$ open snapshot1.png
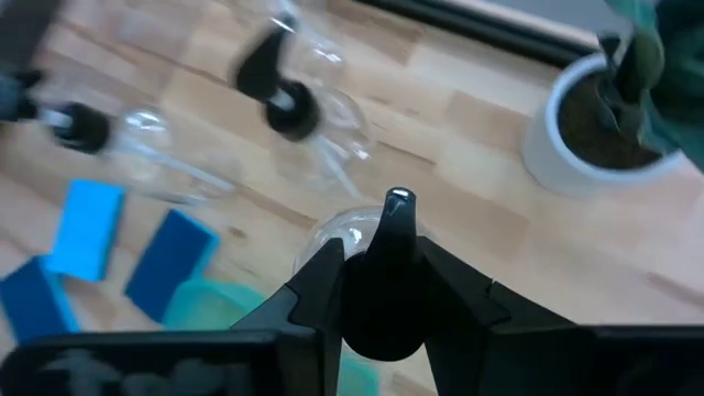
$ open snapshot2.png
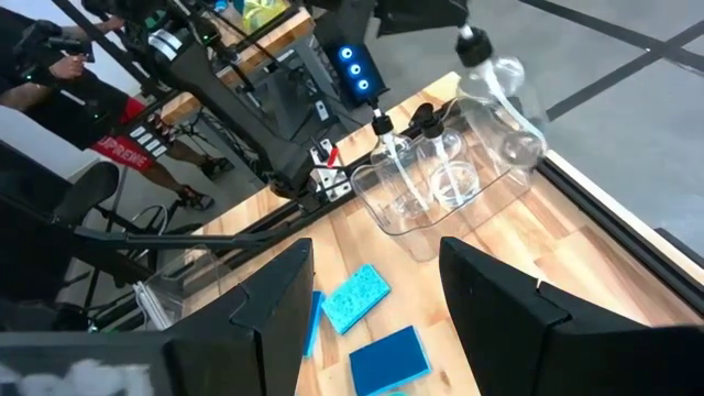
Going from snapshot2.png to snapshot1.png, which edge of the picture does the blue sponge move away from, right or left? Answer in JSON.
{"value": "right"}
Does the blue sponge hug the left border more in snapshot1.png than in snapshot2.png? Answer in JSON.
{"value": "yes"}
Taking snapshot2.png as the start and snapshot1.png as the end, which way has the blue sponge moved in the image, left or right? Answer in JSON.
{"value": "left"}
